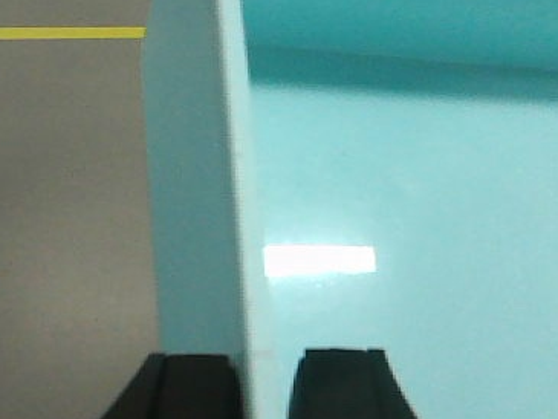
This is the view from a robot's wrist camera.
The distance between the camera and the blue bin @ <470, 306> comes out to 233 millimetres.
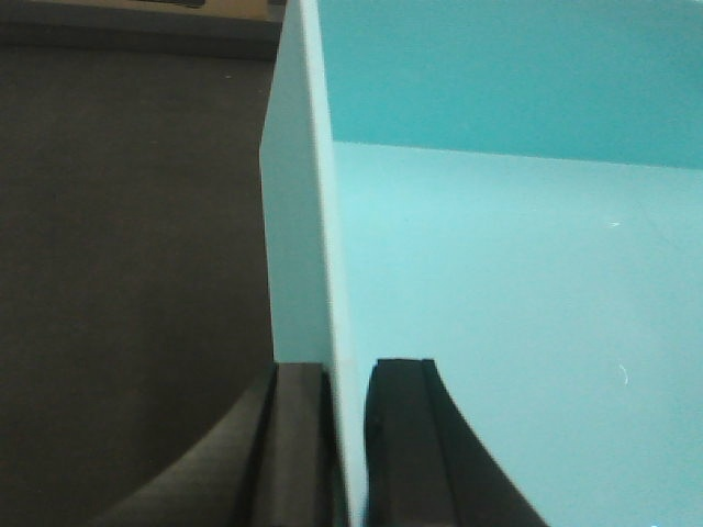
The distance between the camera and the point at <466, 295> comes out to 233 millimetres.
